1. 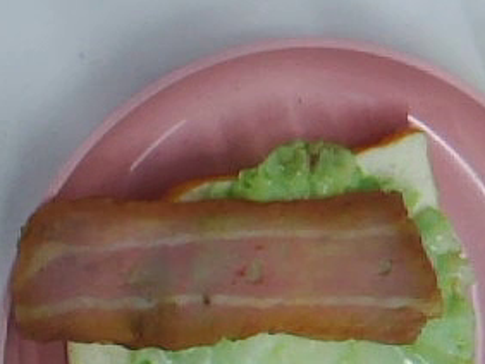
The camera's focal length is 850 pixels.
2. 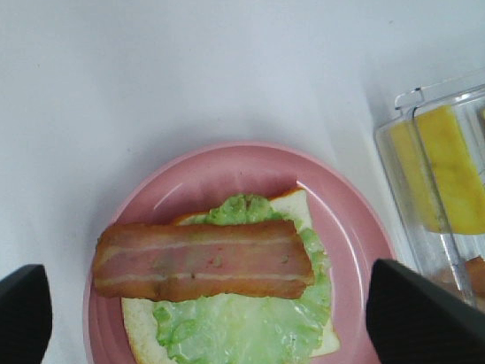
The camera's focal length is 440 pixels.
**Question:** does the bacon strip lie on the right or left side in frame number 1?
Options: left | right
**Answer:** left

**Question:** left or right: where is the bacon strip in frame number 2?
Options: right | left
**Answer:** left

